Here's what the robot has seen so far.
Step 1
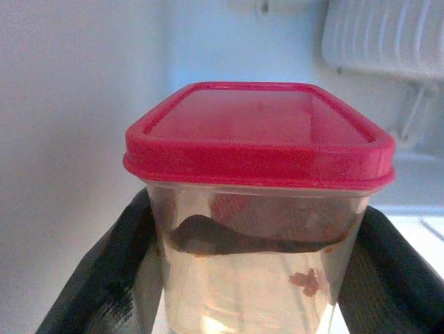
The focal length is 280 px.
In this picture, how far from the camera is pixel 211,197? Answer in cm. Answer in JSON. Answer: {"result_cm": 6.2}
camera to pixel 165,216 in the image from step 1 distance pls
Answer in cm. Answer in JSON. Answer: {"result_cm": 6.8}
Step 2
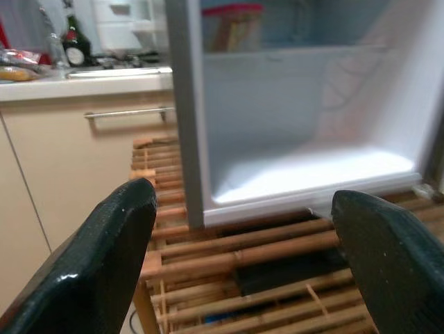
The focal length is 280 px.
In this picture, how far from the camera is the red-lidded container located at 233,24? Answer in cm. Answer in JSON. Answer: {"result_cm": 40.9}
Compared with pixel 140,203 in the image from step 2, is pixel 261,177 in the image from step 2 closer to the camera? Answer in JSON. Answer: {"result": false}
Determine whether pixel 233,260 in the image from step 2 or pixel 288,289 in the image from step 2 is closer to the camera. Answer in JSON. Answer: {"result": "pixel 233,260 in the image from step 2"}
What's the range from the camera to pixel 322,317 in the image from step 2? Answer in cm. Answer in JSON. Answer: {"result_cm": 48.6}
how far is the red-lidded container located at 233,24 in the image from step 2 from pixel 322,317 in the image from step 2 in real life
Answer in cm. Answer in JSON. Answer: {"result_cm": 50.2}
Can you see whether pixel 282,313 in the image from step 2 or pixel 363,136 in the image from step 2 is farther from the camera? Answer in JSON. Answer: {"result": "pixel 363,136 in the image from step 2"}
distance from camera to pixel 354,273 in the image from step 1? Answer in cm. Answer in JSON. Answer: {"result_cm": 7.3}
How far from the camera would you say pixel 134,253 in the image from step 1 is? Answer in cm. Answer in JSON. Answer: {"result_cm": 6.4}
